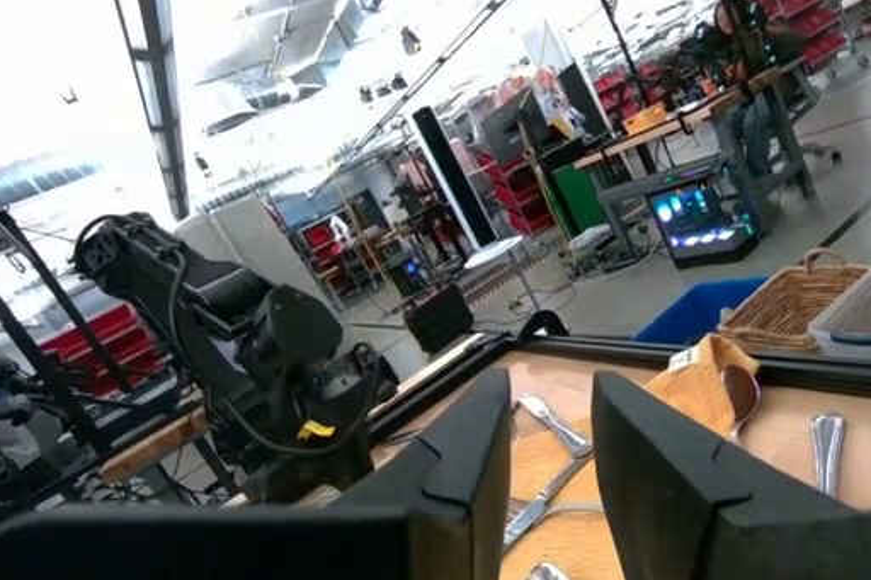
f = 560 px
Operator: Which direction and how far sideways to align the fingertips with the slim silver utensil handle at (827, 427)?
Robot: right: 8.3 inches
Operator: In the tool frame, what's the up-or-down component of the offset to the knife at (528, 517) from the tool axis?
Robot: down: 9.8 inches
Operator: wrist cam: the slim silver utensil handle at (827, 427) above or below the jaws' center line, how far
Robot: down: 6.1 inches
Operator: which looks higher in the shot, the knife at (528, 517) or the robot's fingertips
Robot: the robot's fingertips
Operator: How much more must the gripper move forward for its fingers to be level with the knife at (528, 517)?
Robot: ~9.6 inches
